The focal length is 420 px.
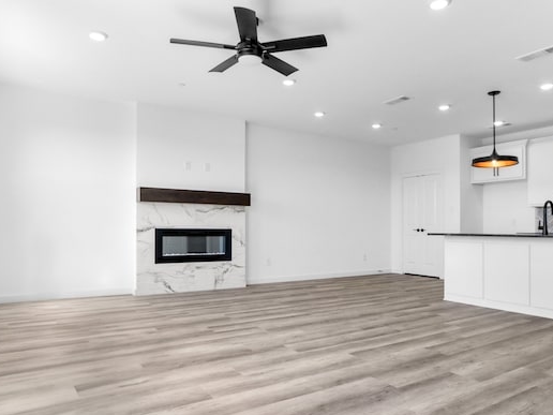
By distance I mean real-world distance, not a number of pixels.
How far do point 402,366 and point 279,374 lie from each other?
90 centimetres

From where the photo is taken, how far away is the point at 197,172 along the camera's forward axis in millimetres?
6796

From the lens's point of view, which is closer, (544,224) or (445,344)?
(445,344)

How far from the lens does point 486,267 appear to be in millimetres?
5206

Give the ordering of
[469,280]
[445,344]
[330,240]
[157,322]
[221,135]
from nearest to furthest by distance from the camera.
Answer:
1. [445,344]
2. [157,322]
3. [469,280]
4. [221,135]
5. [330,240]

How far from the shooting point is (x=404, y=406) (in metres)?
2.28

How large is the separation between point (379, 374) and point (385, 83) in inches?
146

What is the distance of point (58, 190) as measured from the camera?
5.96 m

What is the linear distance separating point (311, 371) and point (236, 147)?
4889 mm

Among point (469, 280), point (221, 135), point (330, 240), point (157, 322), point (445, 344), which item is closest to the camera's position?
point (445, 344)

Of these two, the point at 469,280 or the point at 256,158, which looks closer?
the point at 469,280

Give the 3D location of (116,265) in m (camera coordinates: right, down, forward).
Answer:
(-2.36, 0.86, 6.24)

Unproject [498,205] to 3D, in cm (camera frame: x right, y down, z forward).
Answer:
(434, -4, 792)

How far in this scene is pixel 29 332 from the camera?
158 inches

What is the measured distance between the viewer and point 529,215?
741 centimetres

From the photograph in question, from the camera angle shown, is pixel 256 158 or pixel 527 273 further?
pixel 256 158

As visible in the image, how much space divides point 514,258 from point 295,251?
154 inches

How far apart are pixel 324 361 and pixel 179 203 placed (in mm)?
4052

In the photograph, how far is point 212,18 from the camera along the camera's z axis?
3.69 m

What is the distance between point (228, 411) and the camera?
2.25 m

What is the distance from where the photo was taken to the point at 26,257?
225 inches

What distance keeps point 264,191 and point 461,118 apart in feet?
11.8

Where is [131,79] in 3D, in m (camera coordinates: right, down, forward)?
(-1.81, -1.59, 5.30)
